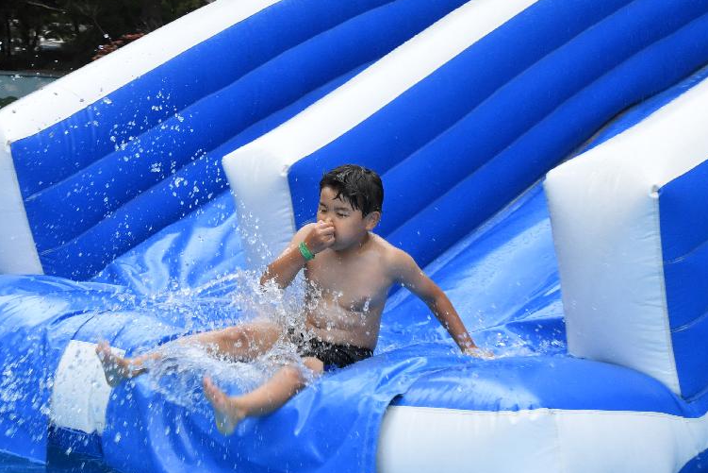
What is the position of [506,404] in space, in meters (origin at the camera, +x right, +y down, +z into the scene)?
(0.27, 0.30, 4.07)

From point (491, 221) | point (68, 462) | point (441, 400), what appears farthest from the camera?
point (491, 221)

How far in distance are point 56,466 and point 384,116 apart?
4.66 feet

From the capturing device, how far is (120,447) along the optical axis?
5090 mm

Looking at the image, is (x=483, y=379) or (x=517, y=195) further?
(x=517, y=195)

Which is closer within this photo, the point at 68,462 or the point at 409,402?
the point at 409,402

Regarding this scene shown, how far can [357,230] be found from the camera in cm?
491

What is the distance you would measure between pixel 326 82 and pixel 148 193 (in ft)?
2.94

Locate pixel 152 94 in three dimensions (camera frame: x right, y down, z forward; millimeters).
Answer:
(-624, -437, 7089)

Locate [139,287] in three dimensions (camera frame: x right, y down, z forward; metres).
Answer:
(-0.62, 0.15, 6.66)

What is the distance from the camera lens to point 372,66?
6571 millimetres

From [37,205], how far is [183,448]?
1.91m

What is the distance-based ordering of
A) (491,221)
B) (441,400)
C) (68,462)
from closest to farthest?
(441,400) < (68,462) < (491,221)

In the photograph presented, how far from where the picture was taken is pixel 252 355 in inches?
195

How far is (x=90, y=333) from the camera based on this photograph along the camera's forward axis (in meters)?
5.37

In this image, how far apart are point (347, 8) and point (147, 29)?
895 cm

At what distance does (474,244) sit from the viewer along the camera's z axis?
6503 millimetres

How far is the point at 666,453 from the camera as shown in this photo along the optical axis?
4.31 m

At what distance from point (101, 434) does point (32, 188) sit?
159cm

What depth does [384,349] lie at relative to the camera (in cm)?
540

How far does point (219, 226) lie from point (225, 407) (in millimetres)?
2774

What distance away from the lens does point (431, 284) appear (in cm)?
510

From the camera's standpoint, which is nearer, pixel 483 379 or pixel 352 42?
pixel 483 379
